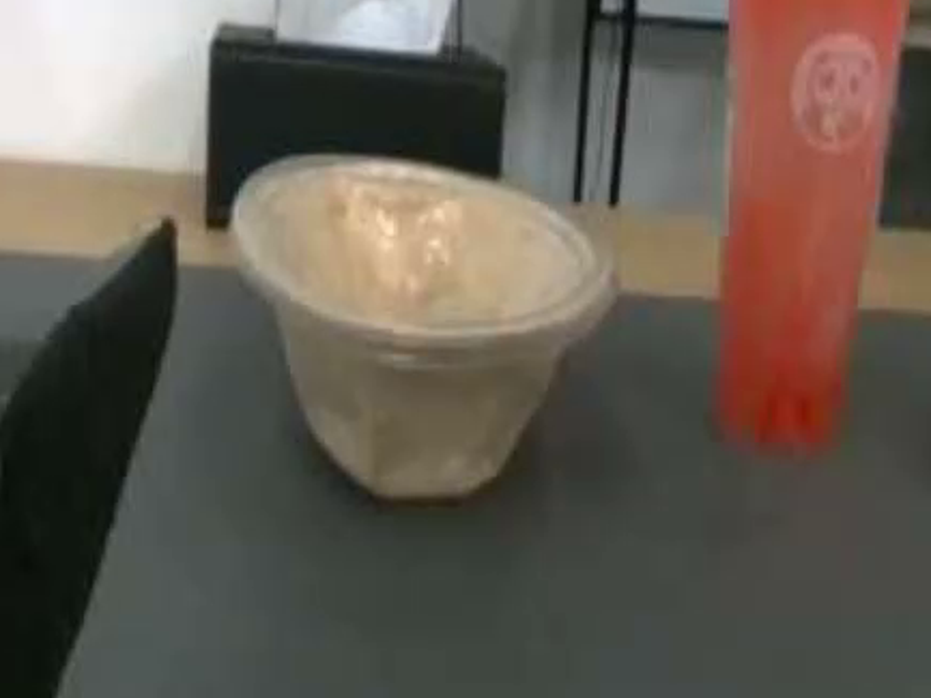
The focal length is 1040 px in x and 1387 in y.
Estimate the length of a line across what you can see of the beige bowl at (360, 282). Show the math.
Physical size ≈ 13.5 cm
Opposite edges: (238, 203), (540, 401)
Apparent size = √((540 - 238)² + (401 - 203)²) = 361 px
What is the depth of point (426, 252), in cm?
49.9
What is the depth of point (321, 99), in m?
0.686
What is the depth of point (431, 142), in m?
0.708
